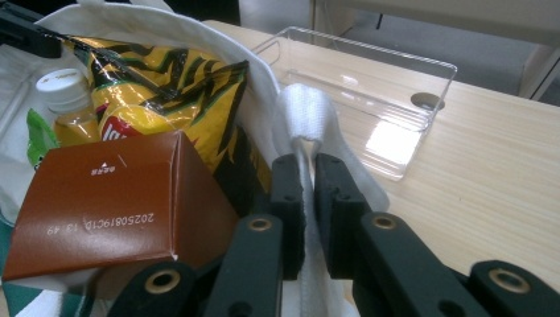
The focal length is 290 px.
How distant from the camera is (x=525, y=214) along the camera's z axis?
0.976ft

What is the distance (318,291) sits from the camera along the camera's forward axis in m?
0.087

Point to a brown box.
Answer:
(112, 204)

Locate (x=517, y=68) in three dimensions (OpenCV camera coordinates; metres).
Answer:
(1.422, -0.545, 1.708)

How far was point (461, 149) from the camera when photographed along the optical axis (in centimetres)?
36.6

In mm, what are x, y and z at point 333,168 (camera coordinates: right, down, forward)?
(17, 3, 93)

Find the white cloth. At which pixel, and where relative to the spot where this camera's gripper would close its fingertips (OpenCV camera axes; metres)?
(304,110), offset (0.001, -0.026, 0.001)

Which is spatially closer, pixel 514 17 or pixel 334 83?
pixel 334 83

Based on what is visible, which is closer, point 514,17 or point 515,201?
point 515,201

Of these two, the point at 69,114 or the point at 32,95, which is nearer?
the point at 69,114

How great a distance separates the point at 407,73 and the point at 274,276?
1.725 feet

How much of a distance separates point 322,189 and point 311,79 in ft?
1.414

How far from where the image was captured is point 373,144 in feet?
1.240

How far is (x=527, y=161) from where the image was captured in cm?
34.8

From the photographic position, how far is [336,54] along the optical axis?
1.806ft

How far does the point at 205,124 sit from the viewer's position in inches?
6.26

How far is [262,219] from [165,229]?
44 mm

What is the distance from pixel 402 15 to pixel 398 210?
1.498 metres

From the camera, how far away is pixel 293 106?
115mm
